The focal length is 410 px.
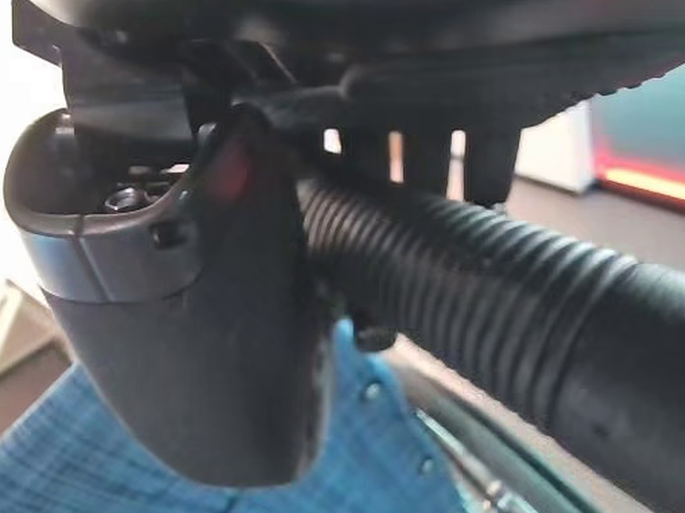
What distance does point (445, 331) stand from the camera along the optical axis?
7.0cm

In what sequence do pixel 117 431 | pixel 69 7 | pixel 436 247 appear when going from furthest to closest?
pixel 117 431 > pixel 436 247 > pixel 69 7

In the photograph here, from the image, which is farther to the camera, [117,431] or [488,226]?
[117,431]

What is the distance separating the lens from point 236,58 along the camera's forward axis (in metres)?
0.068

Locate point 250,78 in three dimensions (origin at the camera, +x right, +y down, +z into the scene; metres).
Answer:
(-0.016, -0.031, 0.072)

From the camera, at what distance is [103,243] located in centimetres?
5.8

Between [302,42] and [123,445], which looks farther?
[123,445]

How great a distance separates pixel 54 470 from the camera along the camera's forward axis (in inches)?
5.87

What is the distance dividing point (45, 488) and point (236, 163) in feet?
0.513

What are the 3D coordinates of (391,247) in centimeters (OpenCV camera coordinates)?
(0.9, -0.2, 7.7)

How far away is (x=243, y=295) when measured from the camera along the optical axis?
7.1 cm

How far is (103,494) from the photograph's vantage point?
14.6 cm

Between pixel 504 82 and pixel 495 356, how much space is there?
42 mm

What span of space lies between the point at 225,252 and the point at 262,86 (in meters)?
0.031

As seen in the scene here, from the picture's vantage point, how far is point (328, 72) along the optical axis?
0.227ft

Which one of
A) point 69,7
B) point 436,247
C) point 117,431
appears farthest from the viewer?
point 117,431

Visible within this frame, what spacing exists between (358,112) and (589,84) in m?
0.039

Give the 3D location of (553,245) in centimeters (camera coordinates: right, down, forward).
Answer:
(3.5, -0.2, 6.5)

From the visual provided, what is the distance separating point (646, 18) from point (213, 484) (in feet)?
0.384

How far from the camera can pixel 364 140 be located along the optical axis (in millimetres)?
92

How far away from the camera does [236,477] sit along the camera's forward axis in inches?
3.75
